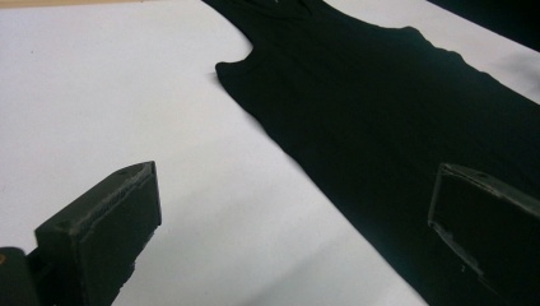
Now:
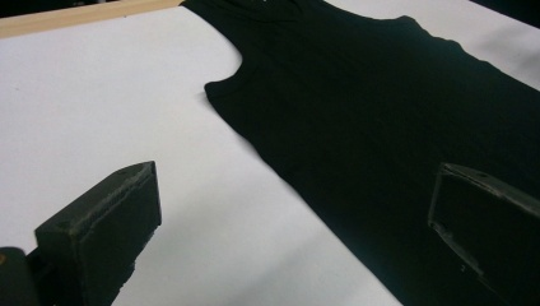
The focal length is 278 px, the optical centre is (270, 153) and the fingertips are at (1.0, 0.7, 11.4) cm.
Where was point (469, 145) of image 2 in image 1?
[469, 142]
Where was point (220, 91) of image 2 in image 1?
[230, 71]
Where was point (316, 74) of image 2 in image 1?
[323, 67]
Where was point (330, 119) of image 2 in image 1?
[336, 106]
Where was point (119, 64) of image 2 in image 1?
[133, 40]
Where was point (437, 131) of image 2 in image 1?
[438, 127]
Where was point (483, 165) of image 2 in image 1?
[483, 164]
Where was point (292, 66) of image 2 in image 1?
[300, 58]
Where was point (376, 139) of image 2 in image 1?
[379, 128]
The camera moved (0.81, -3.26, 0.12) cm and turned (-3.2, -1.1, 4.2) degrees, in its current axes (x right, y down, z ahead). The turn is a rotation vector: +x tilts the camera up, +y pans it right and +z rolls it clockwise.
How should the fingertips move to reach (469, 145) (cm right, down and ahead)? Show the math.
Match in image 1: (469, 142)
Lens distortion: small
Without the rotation = (469, 142) rotated by (3.2, 1.1, -4.2) degrees = (476, 111)
Disparity in y = 111 − 145 = -34 px
Pixels from centre = 111 − 153 = -42 px
Depth = (focal length × move down − pixels from centre × move ahead) ÷ disparity = (278 × (-3.26) − (-42) × 0.12) ÷ (-34) = (-906.28 − (-5.04)) ÷ (-34) = -901.24 ÷ (-34) = 26.5 cm
Right of the camera ≈ 19.2 cm
Down from the camera ≈ -0.7 cm
Offset = (right, down, depth) − fingertips = (19.2, -0.7, 26.5) − (1.0, 0.7, 11.4) = (18.2, -1.4, 15.1) cm
Would closing now pinch that exact spot? no
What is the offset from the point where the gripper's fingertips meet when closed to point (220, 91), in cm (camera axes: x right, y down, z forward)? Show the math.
Match in image 1: (230, 71)
Lens distortion: small
Without the rotation = (230, 71) rotated by (3.2, 1.1, -4.2) degrees = (228, 57)
Disparity in y = 57 − 91 = -34 px
Pixels from centre = 57 − 153 = -96 px
Depth = (focal length × move down − pixels from centre × move ahead) ÷ disparity = (278 × (-3.26) − (-96) × 0.12) ÷ (-34) = (-906.28 − (-11.52)) ÷ (-34) = -894.76 ÷ (-34) = 26.3 cm
Right of the camera = (x − centre x) × depth ÷ focal length = (220 − 270) × 26.3 ÷ 278 = -4.7 cm
Down from the camera = (y − centre y) × depth ÷ focal length = (91 − 153) × 26.3 ÷ 278 = -5.9 cm
Offset = (right, down, depth) − fingertips = (-4.7, -5.9, 26.3) − (1.0, 0.7, 11.4) = (-5.7, -6.6, 14.9) cm
Would closing now pinch that exact spot? no
